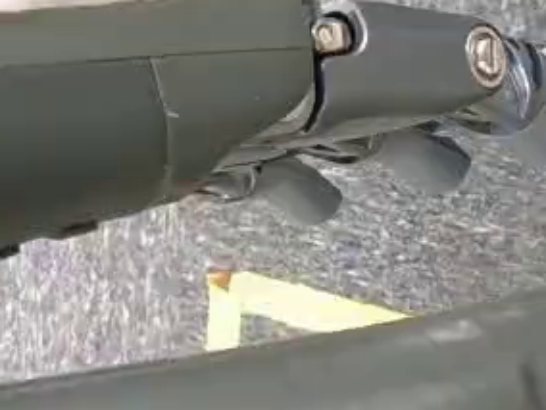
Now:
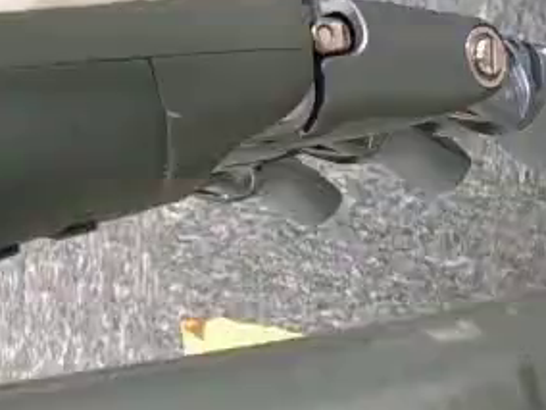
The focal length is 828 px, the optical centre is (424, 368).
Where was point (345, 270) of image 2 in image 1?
[373, 230]
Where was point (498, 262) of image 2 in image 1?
[530, 231]
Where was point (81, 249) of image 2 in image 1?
hidden
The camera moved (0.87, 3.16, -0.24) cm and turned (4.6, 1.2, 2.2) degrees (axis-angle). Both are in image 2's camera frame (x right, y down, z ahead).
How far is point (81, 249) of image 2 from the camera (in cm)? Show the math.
In image 1: hidden, so can't triangulate
Depth by eye ≈ 99.4 cm
